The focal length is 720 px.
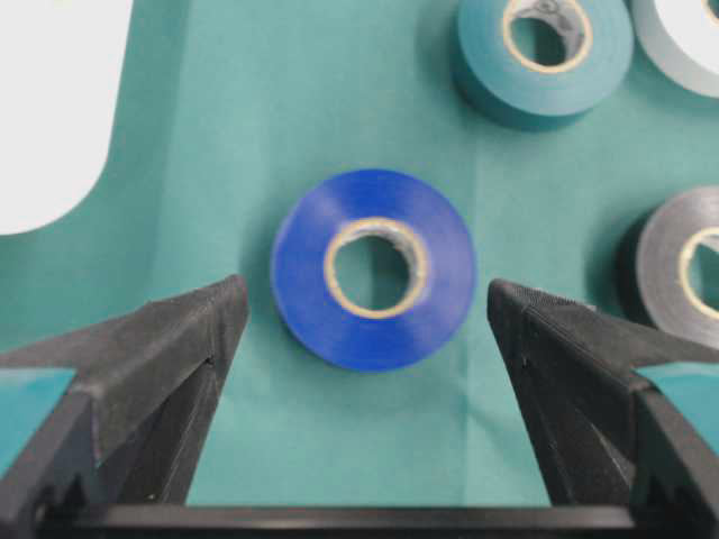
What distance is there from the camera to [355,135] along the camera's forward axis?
11.12 inches

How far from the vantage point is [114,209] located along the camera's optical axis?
26.6cm

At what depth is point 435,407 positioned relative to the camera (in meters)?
0.266

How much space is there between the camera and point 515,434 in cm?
26.7

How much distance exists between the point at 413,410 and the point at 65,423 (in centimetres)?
18.8

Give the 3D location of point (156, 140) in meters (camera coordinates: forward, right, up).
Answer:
(0.273, -0.073, 0.047)

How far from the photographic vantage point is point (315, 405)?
26.1 centimetres

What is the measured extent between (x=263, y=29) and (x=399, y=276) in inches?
4.46

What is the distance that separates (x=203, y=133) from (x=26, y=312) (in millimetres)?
93

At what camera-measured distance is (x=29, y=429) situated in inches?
3.56

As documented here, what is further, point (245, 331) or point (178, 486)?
point (245, 331)

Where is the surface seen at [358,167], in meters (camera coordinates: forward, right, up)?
(0.280, 0.004, 0.038)

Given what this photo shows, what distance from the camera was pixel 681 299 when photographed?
26.5 cm

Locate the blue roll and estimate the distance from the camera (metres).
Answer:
(372, 270), 0.273 metres

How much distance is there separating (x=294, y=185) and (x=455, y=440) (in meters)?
0.114

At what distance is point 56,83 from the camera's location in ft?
0.892

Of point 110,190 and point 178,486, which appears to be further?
point 110,190
